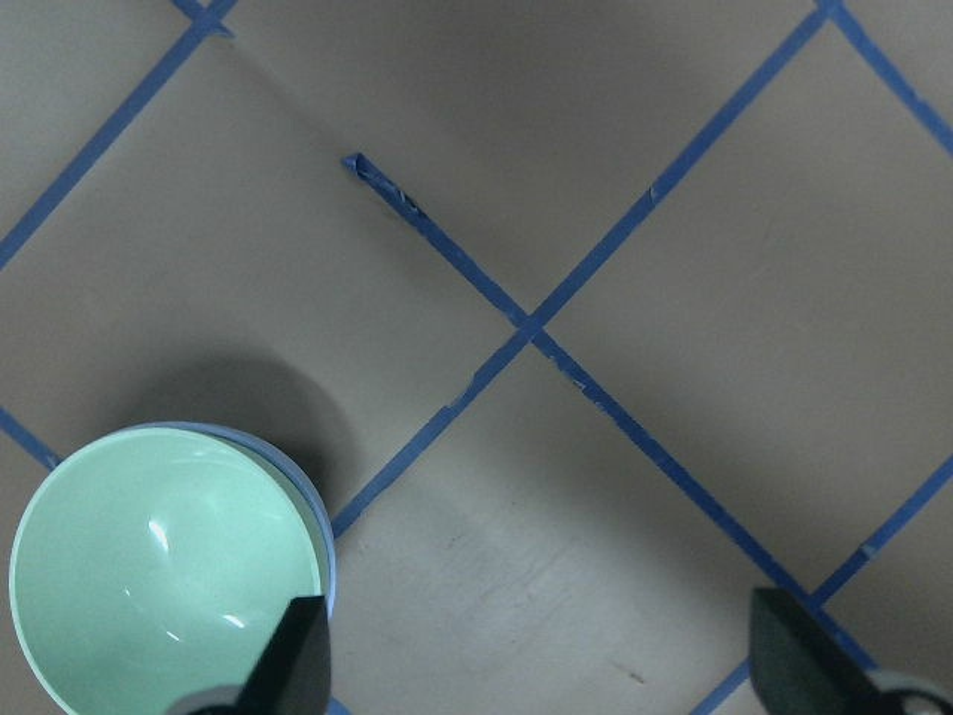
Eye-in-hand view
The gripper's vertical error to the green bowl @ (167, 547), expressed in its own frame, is 0.072 m down.
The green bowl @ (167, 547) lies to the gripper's left.
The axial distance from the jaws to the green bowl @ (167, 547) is 0.216 m.
